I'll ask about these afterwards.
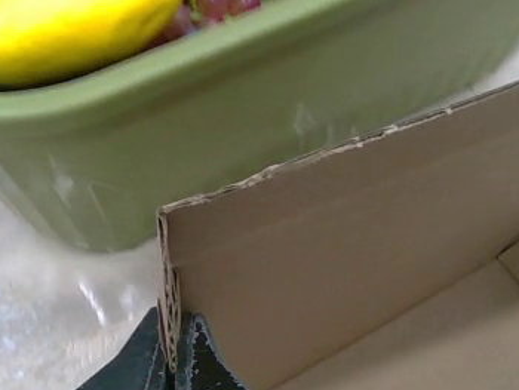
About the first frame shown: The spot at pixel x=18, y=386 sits 0.289 m from the camera.
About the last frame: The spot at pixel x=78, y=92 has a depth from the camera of 0.172 m.
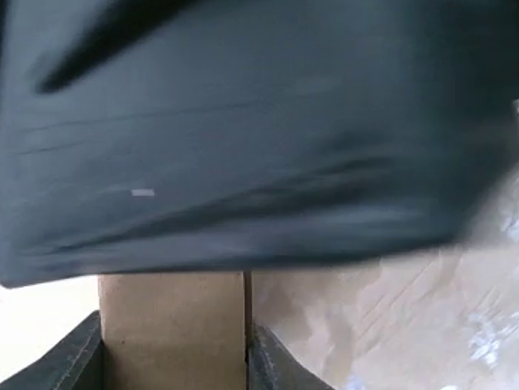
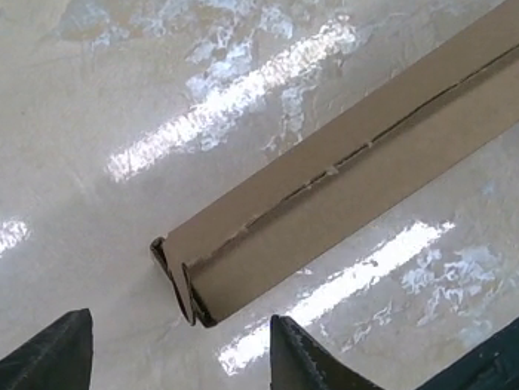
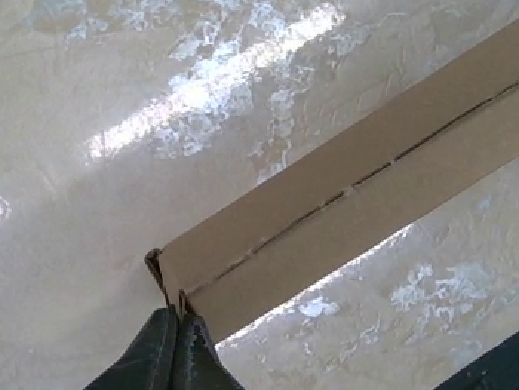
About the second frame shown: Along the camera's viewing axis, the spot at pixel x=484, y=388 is 0.273 m out.
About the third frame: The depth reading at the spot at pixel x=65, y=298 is 0.292 m.
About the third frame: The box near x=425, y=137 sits 0.189 m from the camera.
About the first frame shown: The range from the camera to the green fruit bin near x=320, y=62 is 0.240 m.
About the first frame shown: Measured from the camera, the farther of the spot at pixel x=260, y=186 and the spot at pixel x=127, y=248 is the spot at pixel x=127, y=248.
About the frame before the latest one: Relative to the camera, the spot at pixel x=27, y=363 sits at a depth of 0.100 m.
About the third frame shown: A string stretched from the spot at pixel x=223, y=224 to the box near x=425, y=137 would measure 0.069 m.
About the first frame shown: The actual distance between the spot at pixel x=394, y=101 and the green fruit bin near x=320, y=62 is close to 0.098 m.
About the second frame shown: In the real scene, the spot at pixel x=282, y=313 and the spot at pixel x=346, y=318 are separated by 0.034 m, point to point.
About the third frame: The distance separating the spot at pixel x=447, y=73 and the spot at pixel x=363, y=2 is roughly 0.148 m.
